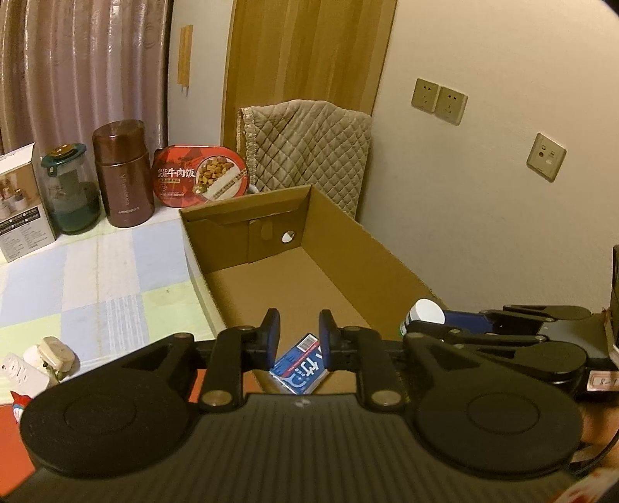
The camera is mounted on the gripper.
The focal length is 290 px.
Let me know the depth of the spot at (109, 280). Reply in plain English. That's 39.7 cm.
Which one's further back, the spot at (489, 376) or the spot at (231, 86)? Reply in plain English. Looks like the spot at (231, 86).
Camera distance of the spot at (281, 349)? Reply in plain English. I'd say 36.8 cm.
